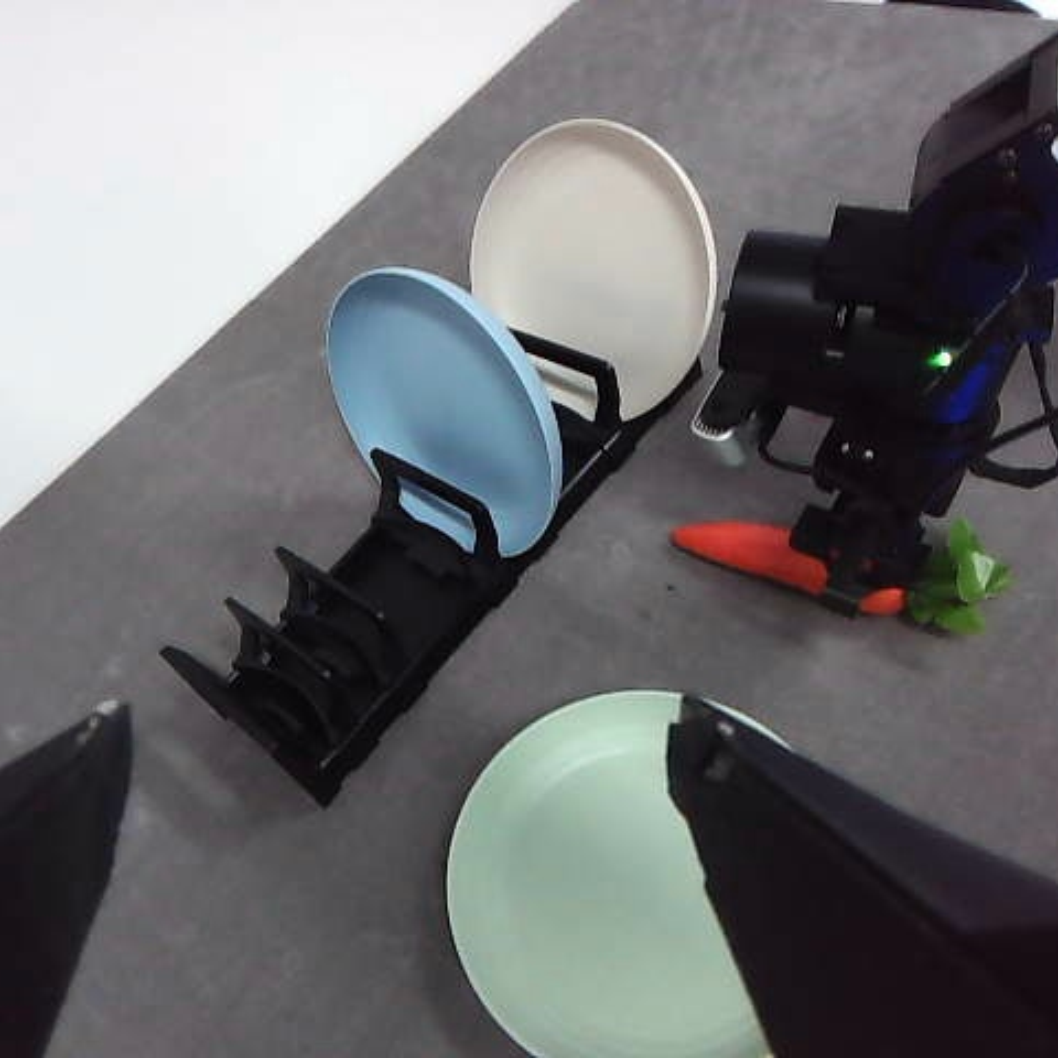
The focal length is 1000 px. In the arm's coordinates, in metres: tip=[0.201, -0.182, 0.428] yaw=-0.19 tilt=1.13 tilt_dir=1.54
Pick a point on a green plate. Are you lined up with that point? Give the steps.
Green plate: at (618, 884)
Spot straight below the gripper: below the picture
Gap right in the picture ~ -0.024 m
Gap up in the picture ~ 0.152 m
Picture right, in the arm's axes = (cos(yaw), sin(yaw)) = (cos(-0.19), sin(-0.19)) = (0.982, -0.189)
Picture up, in the arm's axes = (-sin(yaw), cos(yaw)) = (0.189, 0.982)
Move = gap right * picture right + gap up * picture up = -0.024 * (0.982, -0.189) + 0.152 * (0.189, 0.982) = (0.005, 0.154) m
New position = tip + move = (0.201, -0.182) + (0.005, 0.154) = (0.206, -0.028) m
Length of the move = sqrt(0.005**2 + 0.154**2) = 0.154 m
Lined up (within 0.02 m)? 0.154 >= 0.02, so no
